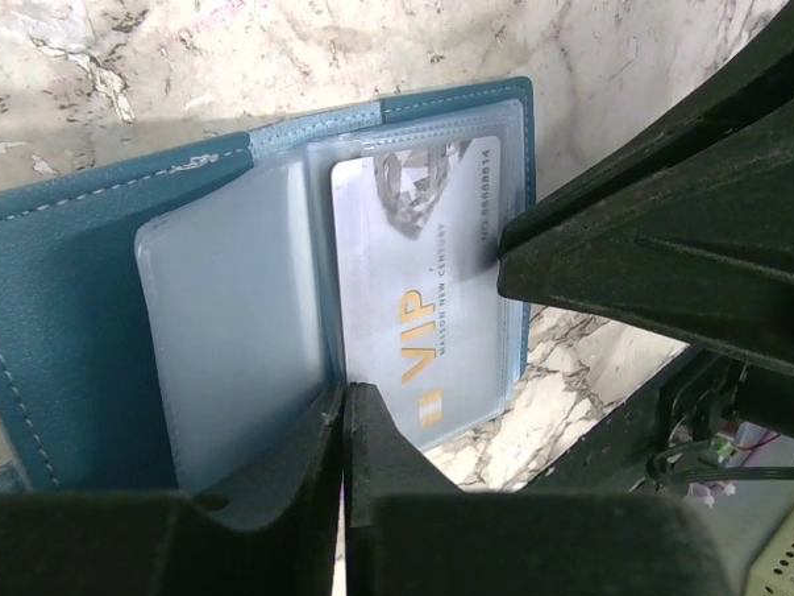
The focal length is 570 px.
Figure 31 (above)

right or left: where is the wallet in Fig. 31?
Left.
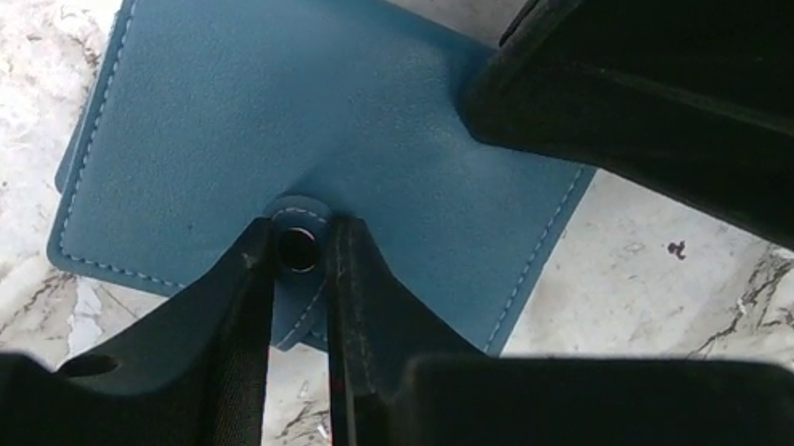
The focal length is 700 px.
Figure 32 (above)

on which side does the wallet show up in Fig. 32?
Left.
